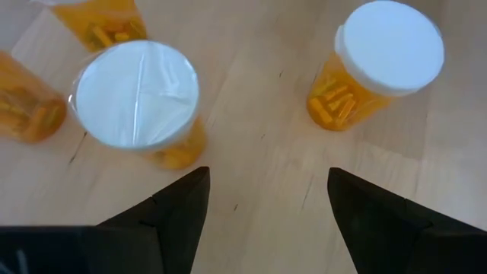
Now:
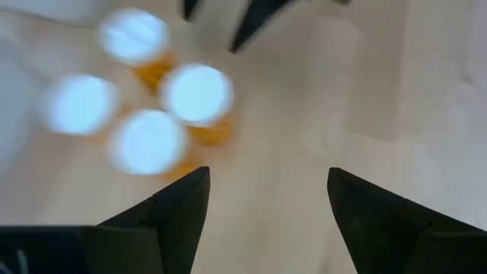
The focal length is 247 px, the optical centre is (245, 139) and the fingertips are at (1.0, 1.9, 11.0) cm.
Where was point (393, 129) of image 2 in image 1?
[425, 145]
